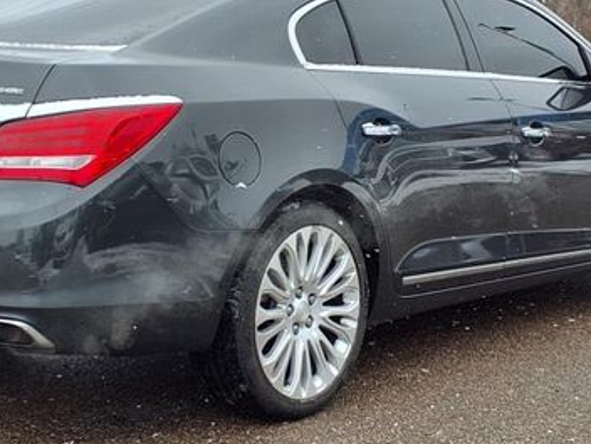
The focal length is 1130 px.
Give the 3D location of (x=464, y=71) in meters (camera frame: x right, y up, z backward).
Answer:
(0.65, 0.58, -4.39)

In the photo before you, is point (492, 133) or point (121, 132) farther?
point (492, 133)

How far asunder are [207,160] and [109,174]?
1.04 feet

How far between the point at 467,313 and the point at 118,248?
7.99 feet

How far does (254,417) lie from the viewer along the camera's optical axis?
3.62 metres

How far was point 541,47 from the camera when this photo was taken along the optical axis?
193 inches

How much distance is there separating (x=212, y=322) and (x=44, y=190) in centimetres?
65

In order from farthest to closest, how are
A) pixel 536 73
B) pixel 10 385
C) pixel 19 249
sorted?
pixel 536 73 > pixel 10 385 > pixel 19 249

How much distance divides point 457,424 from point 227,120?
1248 millimetres

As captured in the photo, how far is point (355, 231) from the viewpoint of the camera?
385 cm

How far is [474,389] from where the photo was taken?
4.10 meters

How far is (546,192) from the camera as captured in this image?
4.63 metres

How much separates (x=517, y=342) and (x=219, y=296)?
1.81 metres

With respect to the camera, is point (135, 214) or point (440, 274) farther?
point (440, 274)

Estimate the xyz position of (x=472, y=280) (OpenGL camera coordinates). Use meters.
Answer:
(0.67, -0.22, -4.34)

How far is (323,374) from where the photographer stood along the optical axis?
12.3ft

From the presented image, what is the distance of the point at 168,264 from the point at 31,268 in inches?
15.7

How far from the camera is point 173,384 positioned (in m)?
4.06

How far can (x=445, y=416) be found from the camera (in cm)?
381

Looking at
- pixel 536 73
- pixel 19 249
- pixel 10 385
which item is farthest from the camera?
pixel 536 73

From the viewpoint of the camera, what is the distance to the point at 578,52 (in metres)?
5.11

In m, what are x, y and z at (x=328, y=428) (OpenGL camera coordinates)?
(0.10, -0.66, -3.66)

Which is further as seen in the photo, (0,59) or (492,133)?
(492,133)
